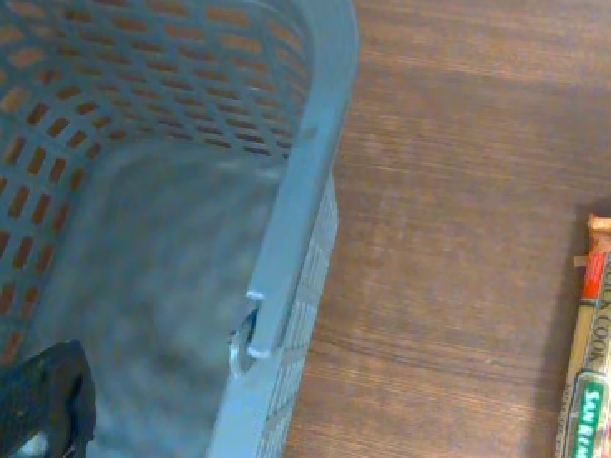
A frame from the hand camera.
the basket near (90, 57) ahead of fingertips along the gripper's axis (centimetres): 30
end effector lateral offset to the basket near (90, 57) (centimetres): left: 19
